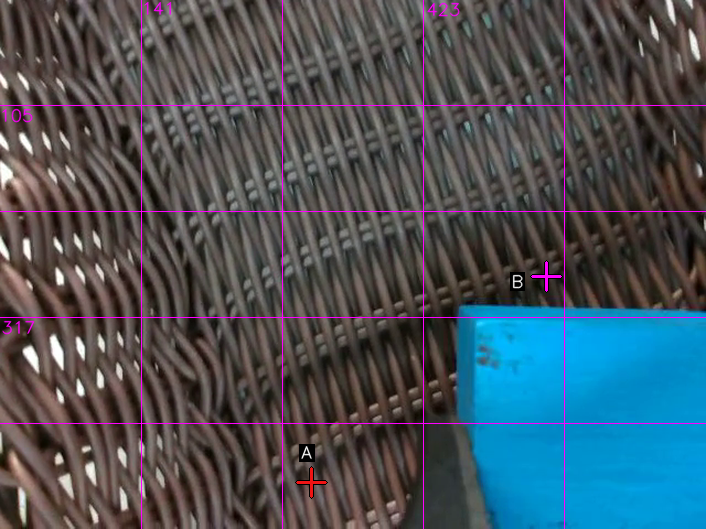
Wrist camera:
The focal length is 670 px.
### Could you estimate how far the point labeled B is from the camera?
about 169 mm

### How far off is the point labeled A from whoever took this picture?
about 169 mm

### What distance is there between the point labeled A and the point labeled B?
about 78 mm

